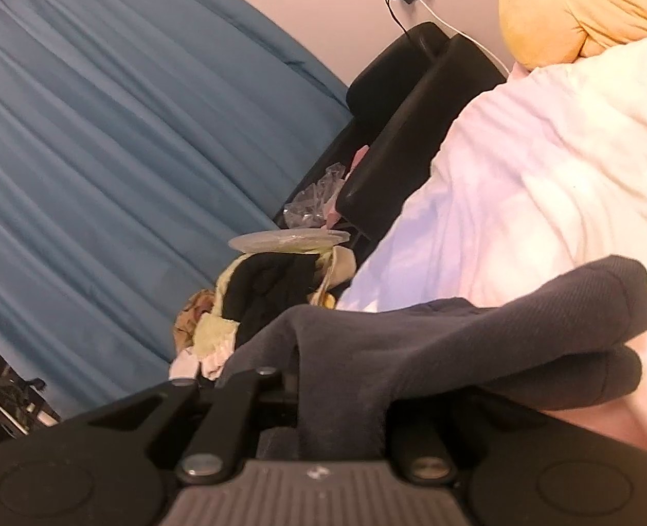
So how far away from us is the blue curtain at (94, 163) in this picture? (in meters) Roughly is fine.
1.2
What's the depth to the black chair at (408, 101)? (in meters) Roughly is fine.
0.9
Distance from the blue curtain at (94, 163) to the white bedding at (582, 178)? (in meters) Roughly is fine.
1.4
The white bedding at (582, 178) or the spot at pixel (64, 398): which one is farther away from the camera?
spot at pixel (64, 398)
